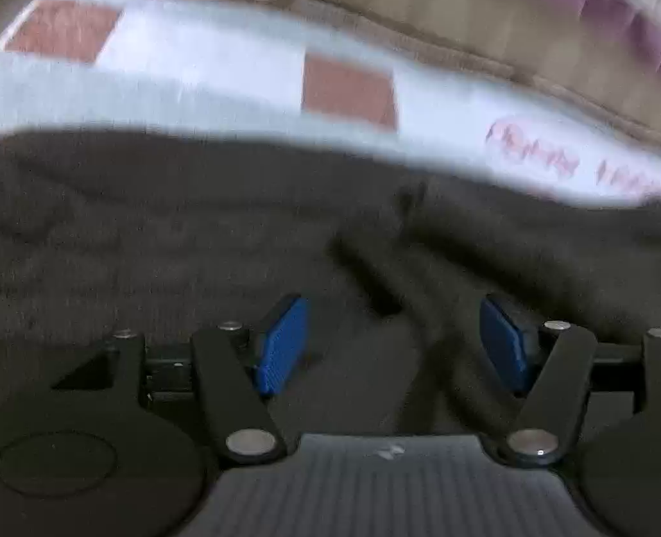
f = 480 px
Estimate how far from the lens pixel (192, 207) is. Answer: 20.6 cm
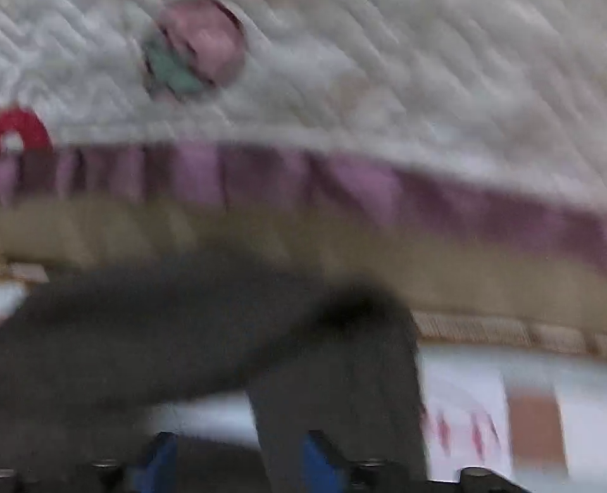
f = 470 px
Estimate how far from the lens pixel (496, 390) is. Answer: 30.3 cm
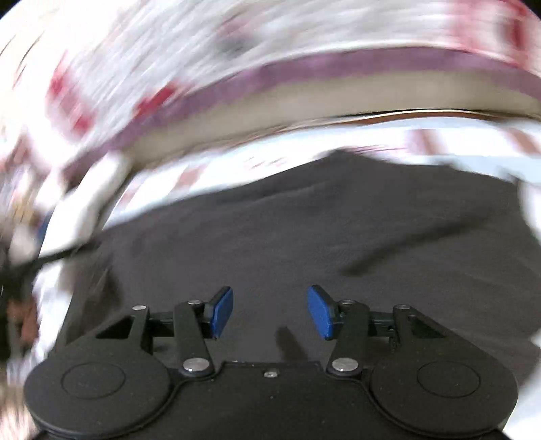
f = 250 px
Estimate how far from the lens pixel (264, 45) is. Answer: 32.7 cm
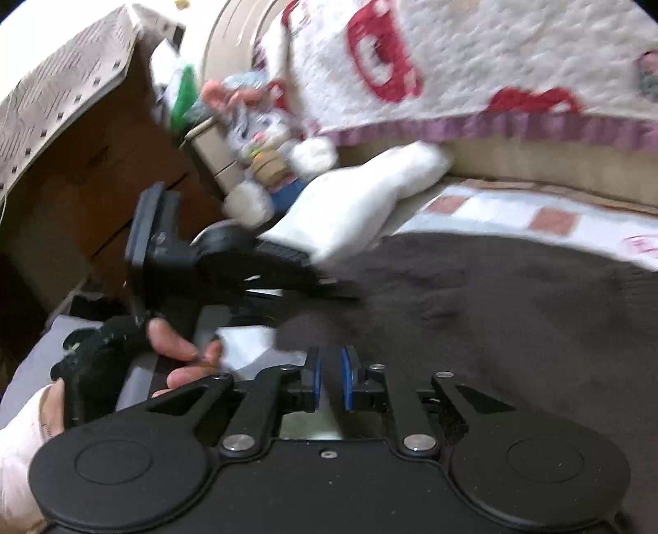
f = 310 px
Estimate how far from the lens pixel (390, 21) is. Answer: 41.1 cm
